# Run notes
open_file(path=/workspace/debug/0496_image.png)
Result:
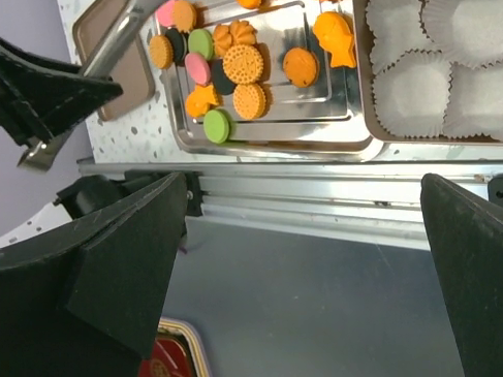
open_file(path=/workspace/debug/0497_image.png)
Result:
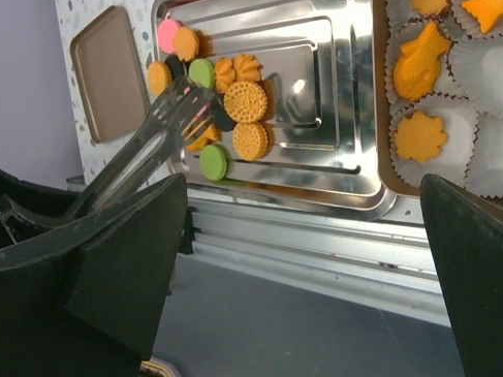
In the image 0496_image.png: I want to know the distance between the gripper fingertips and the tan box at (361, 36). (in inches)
~9.1 inches
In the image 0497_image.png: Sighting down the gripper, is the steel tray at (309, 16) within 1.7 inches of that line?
no
